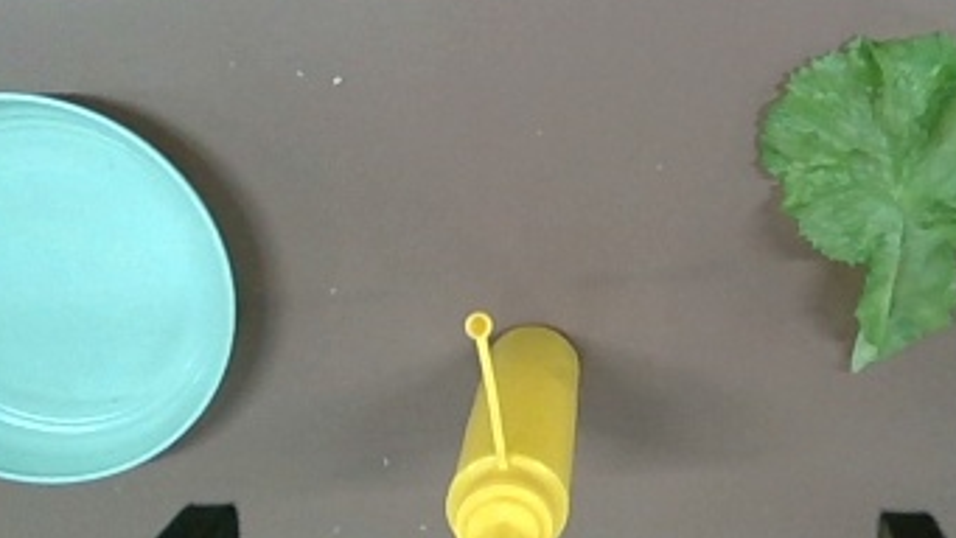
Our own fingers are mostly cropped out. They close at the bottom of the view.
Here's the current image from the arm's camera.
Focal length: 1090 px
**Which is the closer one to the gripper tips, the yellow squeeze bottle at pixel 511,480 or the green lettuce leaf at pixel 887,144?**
the yellow squeeze bottle

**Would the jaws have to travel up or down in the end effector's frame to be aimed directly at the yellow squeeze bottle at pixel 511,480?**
down

